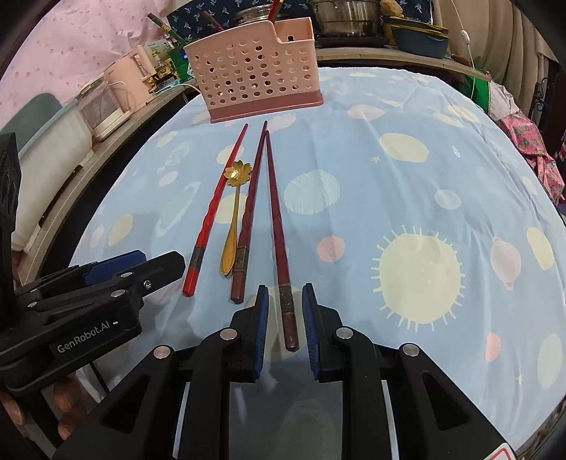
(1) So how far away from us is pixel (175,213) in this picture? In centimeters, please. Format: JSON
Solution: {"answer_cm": 19.9}
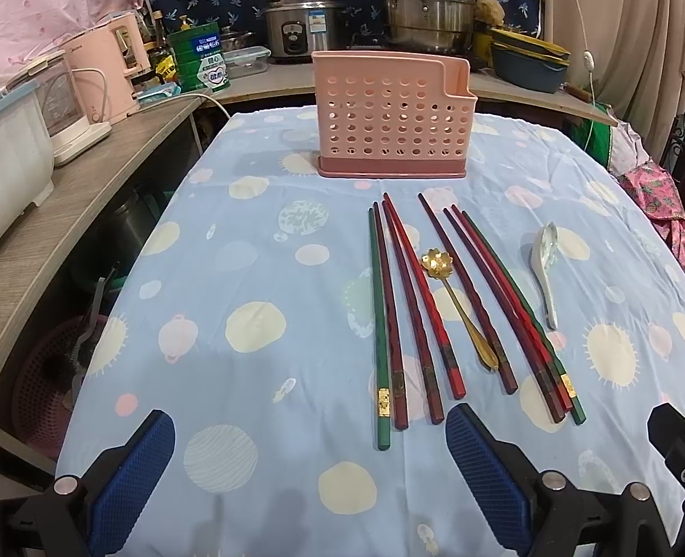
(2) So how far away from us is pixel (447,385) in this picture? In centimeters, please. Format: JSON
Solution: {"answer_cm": 22.1}
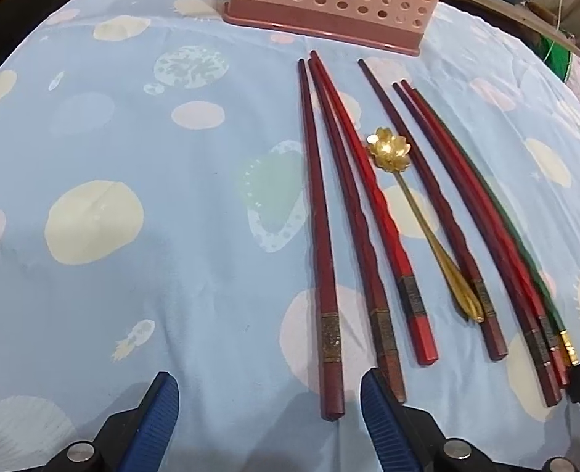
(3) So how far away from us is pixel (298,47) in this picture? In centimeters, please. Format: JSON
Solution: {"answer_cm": 27.3}
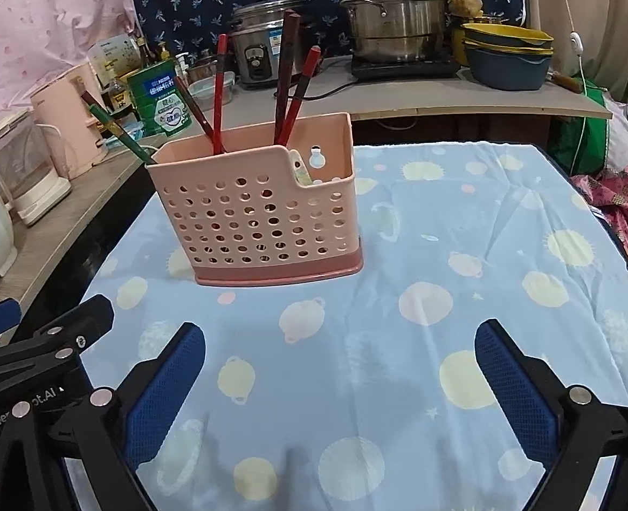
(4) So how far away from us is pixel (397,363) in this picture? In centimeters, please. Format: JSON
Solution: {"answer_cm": 24.9}
